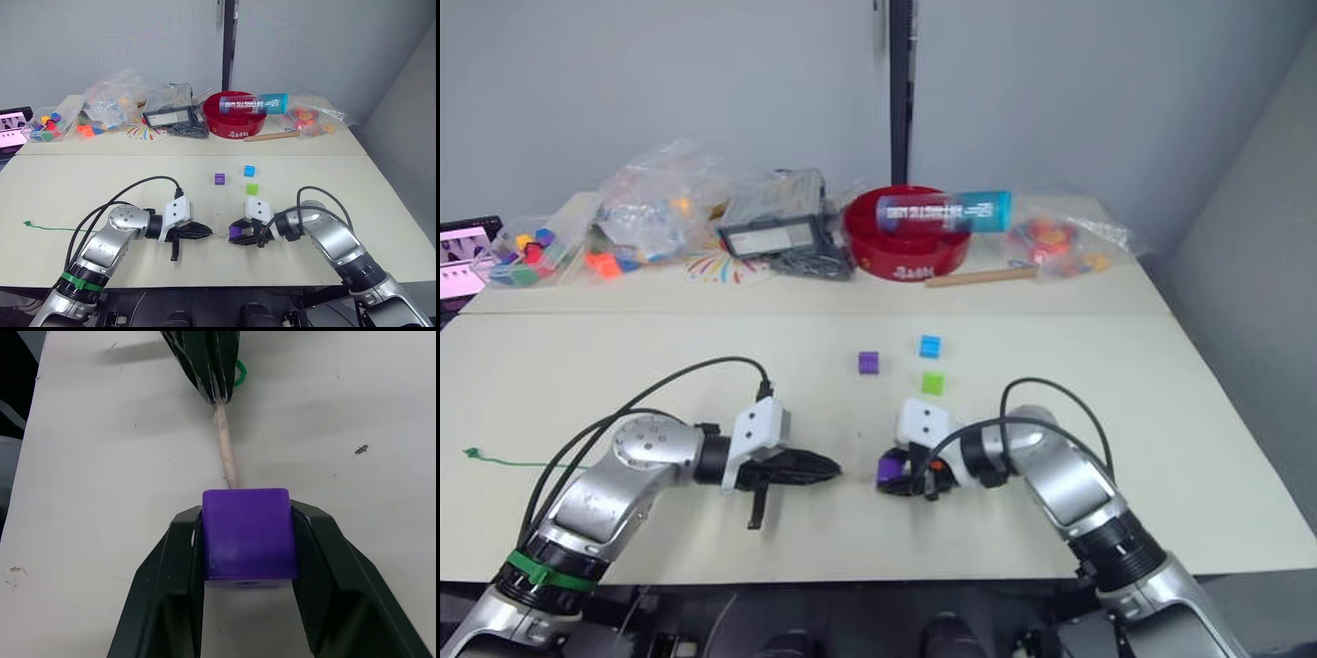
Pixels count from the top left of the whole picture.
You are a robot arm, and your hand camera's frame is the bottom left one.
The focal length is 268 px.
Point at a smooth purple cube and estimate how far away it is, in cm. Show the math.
Position in the image: (250, 532)
Opposite edges: (248, 489), (251, 580)
Apparent span = √((251 − 248)² + (580 − 489)²) = 91 px
True span ≈ 2.7 cm
Distance = focal length × true span / apparent span = 268 × 2.7 / 91 = 8.0 cm
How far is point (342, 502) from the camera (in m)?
0.113
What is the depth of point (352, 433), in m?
0.128
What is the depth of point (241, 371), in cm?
14.4
